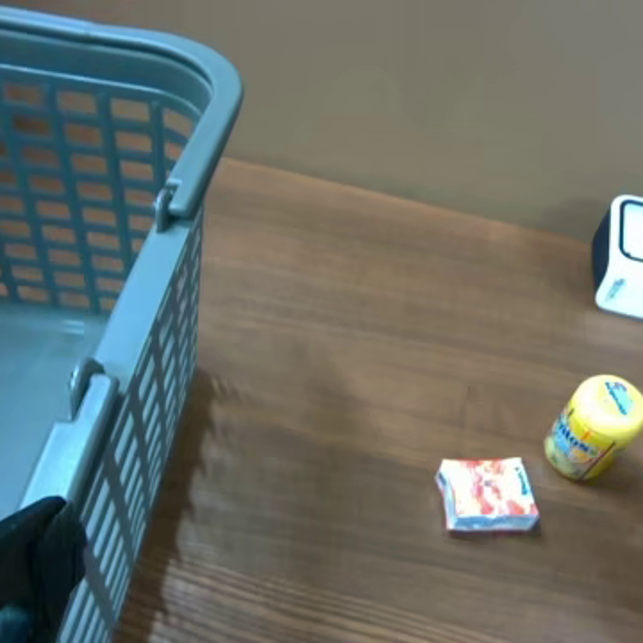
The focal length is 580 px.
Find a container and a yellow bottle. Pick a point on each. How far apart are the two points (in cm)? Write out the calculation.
Container: pixel (15, 131), depth ≈ 39.5 cm
Yellow bottle: pixel (597, 427), depth ≈ 46.1 cm
Difference across the image ≈ 47.7 cm
Depth difference = 46.1 - 39.5 = 6.6 cm
Total distance = √(difference across the image² + depth difference²) = √(47.7² + 6.6²) = 48.2 cm
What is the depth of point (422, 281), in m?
0.662
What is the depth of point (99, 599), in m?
0.289
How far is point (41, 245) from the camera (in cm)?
46.1
